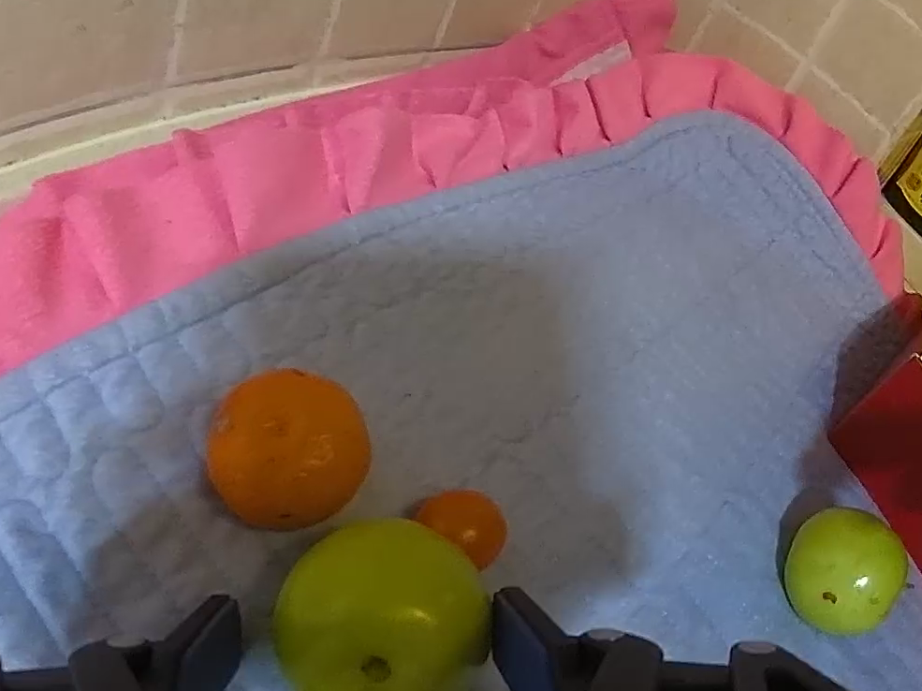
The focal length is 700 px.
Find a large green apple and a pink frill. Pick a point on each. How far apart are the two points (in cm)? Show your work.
Large green apple: at (380, 624), depth ≈ 13.4 cm
Pink frill: at (141, 234), depth ≈ 20.9 cm
Difference across the image ≈ 12.7 cm
Depth difference = 20.9 - 13.4 = 7.5 cm
Straight-line distance = √(difference across the image² + depth difference²) = √(12.7² + 7.5²) = 14.7 cm
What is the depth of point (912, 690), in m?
0.21
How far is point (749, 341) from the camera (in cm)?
29.8
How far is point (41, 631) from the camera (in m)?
0.15
